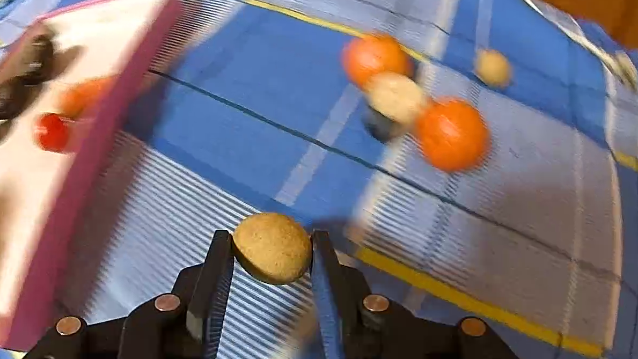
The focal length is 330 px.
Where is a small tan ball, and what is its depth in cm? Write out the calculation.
Pixel: (272, 248)
Edge pixels: (272, 212), (272, 284)
Span in the image = 284 − 212 = 72 px
Actual span ≈ 2.6 cm
Distance from the camera = focal length × actual span / span in the image = 330 × 2.6 / 72 = 11.9 cm
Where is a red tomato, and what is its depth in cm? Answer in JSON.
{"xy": [52, 129], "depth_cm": 17.6}
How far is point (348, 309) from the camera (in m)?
0.073
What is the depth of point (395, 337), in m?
0.063
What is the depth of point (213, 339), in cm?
7.2
